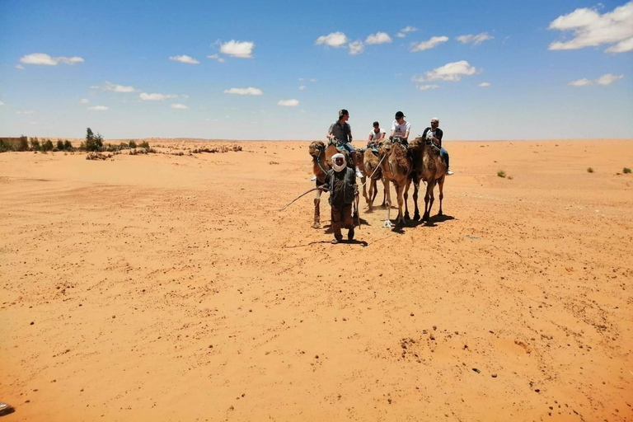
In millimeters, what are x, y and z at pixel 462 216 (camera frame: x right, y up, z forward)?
(4210, -154, 11125)

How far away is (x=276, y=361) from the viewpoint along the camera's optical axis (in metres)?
4.52

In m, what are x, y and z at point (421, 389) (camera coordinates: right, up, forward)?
(1.11, -1.89, 4.09)

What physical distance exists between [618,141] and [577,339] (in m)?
83.1

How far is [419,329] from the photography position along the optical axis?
5137mm

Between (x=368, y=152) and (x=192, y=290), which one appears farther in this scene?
(x=368, y=152)

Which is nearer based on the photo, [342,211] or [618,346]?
[618,346]

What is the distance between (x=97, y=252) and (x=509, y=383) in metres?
7.58

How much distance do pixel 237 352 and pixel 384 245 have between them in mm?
4449

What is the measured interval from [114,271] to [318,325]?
161 inches

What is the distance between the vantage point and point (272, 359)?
4551 millimetres

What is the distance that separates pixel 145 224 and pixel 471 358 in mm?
8418

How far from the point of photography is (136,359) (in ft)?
15.0

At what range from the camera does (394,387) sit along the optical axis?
411 centimetres

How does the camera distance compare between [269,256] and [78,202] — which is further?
[78,202]

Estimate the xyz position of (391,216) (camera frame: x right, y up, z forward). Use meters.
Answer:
(2.19, -0.16, 11.38)

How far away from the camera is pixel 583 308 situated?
18.5ft

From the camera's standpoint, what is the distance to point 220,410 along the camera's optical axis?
3.83 meters

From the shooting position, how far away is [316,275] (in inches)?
268

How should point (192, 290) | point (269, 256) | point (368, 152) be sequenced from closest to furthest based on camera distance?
1. point (192, 290)
2. point (269, 256)
3. point (368, 152)

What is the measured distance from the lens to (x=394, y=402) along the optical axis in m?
3.92

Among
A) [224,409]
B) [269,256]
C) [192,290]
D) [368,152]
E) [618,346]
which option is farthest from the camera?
[368,152]

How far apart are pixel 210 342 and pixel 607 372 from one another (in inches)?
184
